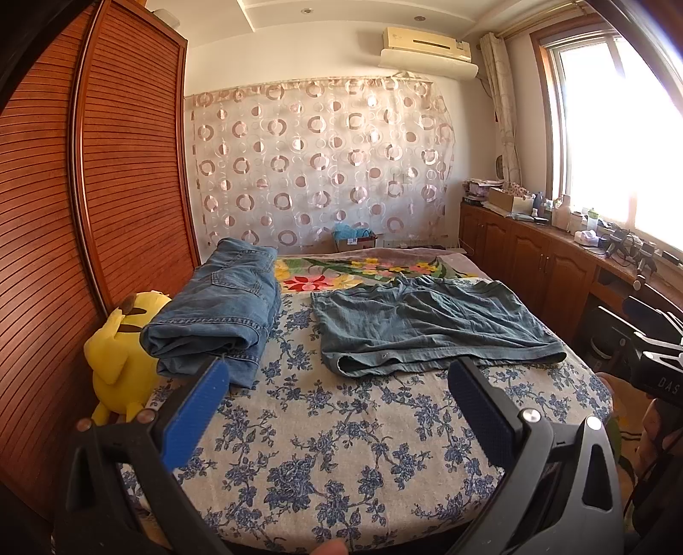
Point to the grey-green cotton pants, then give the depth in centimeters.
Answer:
(427, 325), 42.3 centimeters

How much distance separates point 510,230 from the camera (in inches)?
60.93

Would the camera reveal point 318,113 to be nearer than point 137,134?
No

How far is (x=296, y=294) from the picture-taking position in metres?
0.57

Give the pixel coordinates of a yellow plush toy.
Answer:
(115, 354)

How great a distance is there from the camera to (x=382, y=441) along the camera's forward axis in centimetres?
24.5

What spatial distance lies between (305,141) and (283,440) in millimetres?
2126

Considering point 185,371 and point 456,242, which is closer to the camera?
point 185,371

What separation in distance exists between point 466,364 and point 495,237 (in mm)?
2047

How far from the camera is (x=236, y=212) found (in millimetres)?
2084

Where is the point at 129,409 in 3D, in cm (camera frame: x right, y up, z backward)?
(-47.8, -28.7, -40.3)

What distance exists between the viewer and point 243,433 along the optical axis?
0.837 feet

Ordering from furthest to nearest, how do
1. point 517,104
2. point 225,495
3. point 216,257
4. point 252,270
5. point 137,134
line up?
1. point 517,104
2. point 137,134
3. point 216,257
4. point 252,270
5. point 225,495

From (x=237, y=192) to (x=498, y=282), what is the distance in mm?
2078

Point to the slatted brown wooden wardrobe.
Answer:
(107,171)

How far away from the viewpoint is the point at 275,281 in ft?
1.51

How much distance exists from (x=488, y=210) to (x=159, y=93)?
2304mm

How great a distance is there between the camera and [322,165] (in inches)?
78.51

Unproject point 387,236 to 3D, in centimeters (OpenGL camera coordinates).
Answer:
(42.4, 41.3, -226.9)

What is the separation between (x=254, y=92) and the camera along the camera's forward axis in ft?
5.48

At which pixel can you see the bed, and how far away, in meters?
(342, 448), 0.240 meters
